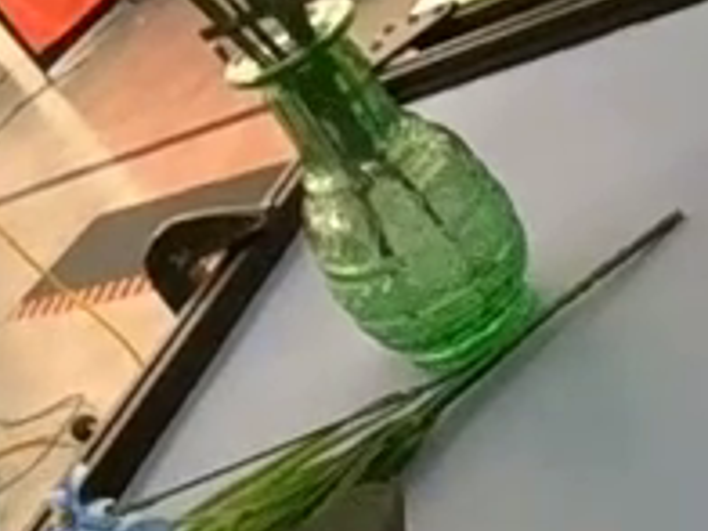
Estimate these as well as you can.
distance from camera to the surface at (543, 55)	62.5 centimetres
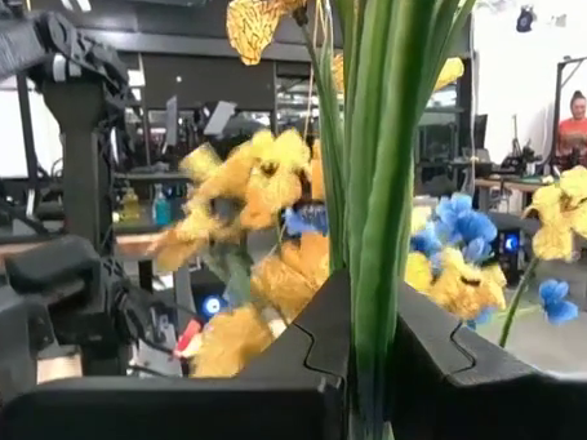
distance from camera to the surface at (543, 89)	379.3 centimetres
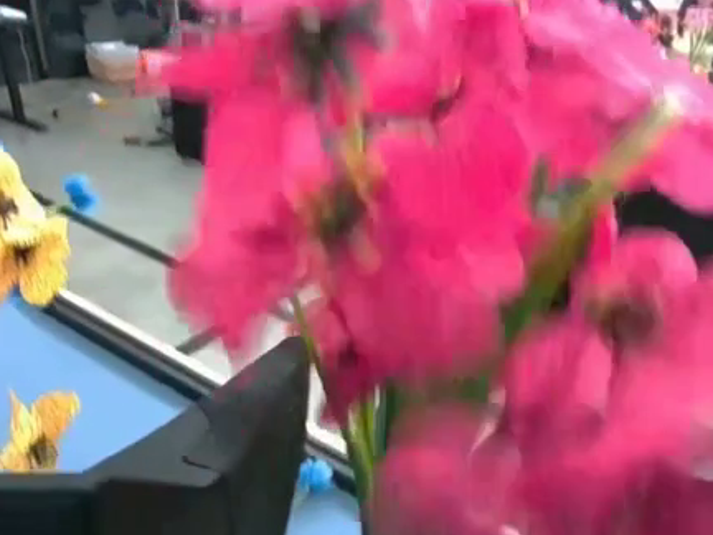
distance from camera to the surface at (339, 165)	8.2 centimetres
